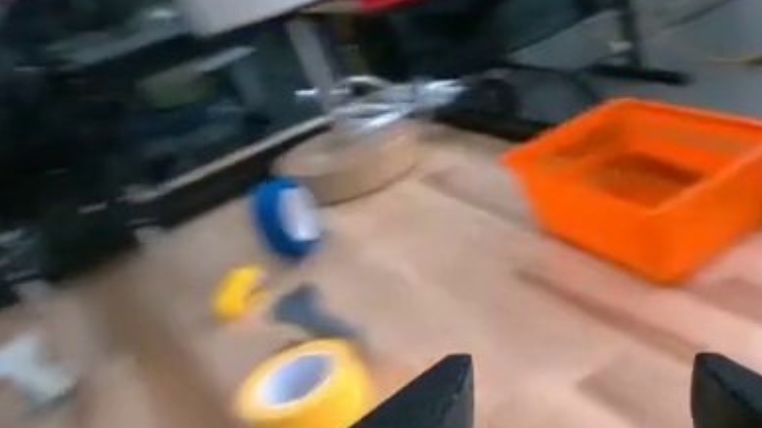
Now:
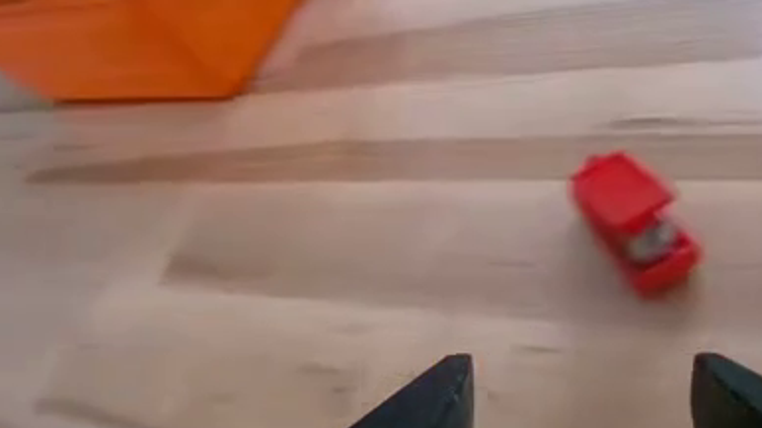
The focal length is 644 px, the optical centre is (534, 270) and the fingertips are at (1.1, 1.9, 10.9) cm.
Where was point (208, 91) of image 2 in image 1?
[651, 272]
